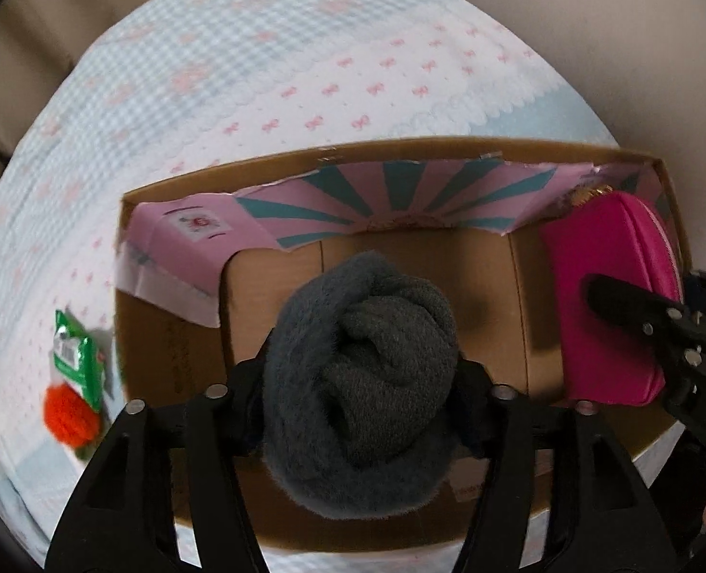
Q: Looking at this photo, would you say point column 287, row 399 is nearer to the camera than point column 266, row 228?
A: Yes
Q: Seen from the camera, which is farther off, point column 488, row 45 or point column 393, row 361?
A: Between point column 393, row 361 and point column 488, row 45, the one that lies farther from the camera is point column 488, row 45.
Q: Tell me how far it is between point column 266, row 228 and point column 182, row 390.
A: Going straight from point column 266, row 228 to point column 182, row 390 covers 10.9 cm.
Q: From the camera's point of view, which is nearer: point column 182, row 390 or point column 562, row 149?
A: When point column 182, row 390 and point column 562, row 149 are compared by distance to the camera, the closer is point column 562, row 149.
